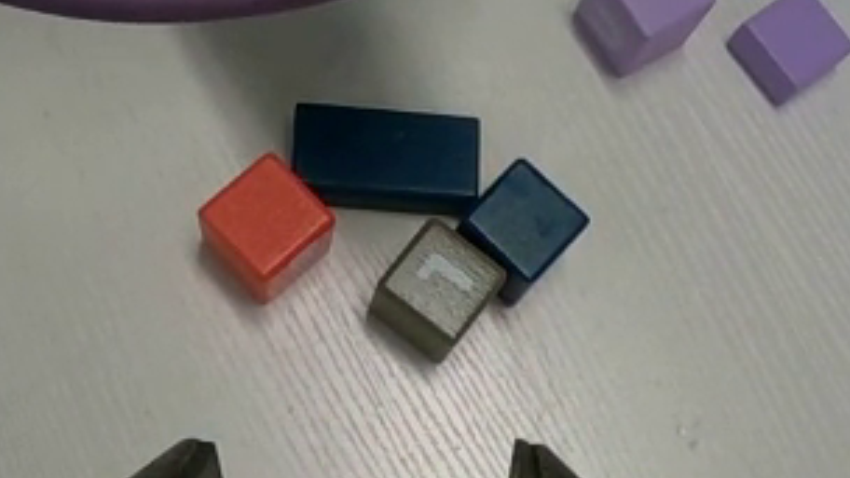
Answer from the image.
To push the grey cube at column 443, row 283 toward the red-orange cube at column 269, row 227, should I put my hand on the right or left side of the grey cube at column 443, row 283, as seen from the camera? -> right
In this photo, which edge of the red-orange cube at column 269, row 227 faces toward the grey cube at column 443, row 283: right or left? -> right
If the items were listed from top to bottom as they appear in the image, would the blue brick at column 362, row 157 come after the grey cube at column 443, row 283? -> no
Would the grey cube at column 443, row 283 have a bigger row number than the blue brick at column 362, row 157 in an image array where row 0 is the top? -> yes
